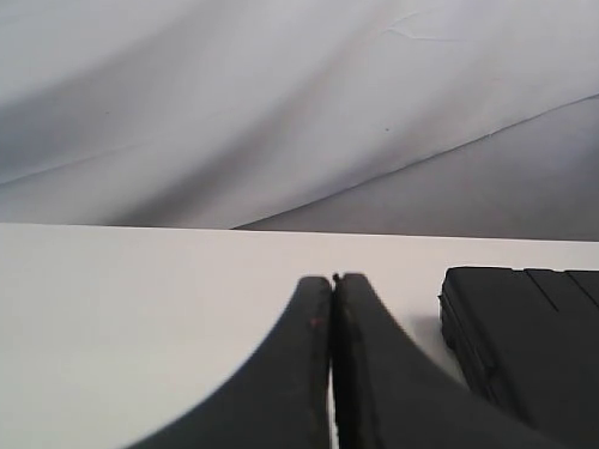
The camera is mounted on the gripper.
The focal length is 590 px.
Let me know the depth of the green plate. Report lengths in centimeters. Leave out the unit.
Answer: Not found.
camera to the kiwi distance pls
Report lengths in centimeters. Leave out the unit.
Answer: Can't see any kiwi.
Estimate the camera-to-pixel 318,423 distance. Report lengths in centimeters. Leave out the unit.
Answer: 6.7
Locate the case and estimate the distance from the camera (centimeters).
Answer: 593,366, 40.6 cm
